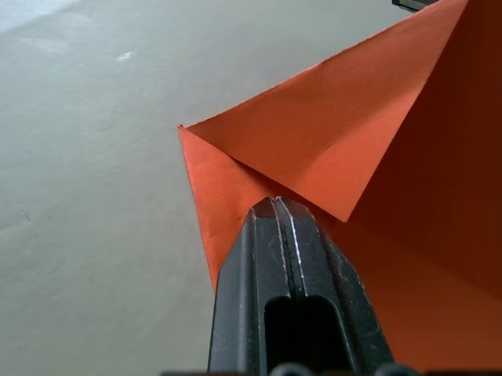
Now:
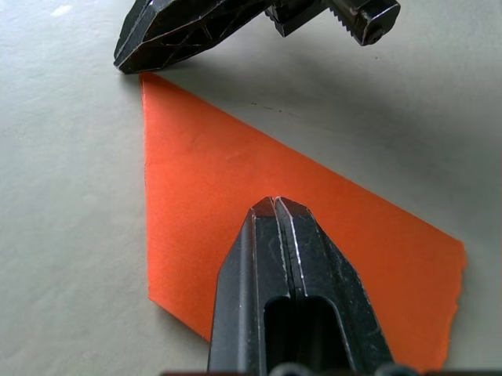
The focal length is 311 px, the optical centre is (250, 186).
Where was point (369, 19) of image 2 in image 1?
moved
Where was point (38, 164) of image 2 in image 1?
[113, 232]
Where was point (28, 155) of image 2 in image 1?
[101, 220]
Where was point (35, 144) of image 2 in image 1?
[108, 207]
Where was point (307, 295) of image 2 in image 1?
on the gripper
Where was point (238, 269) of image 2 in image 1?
on the gripper
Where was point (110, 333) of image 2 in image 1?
out of view
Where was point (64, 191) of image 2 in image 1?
[143, 265]
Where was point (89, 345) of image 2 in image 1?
out of view
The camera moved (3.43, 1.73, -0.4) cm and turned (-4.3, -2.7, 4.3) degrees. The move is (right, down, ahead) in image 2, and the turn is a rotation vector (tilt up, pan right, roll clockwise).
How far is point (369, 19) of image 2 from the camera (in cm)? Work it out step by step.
In image 1: it moved, so can't triangulate
Depth by eye ≈ 11.0 cm
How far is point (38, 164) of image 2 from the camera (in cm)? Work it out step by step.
In image 1: (113, 232)
Lens distortion: small
Corrected for the turn = (113, 232) rotated by (4.3, 2.7, -4.3) degrees = (134, 217)
Shift in x = 134 − 38 = 96 px
Pixels from centre = 134 − 250 = -116 px
Depth = (focal length × move right − pixels from centre × move ahead) ÷ shift = (311 × 3.43 − (-116) × (-0.4)) ÷ 96 = (1066.73 − 46.4) ÷ 96 = 1020.33 ÷ 96 = 10.6 cm
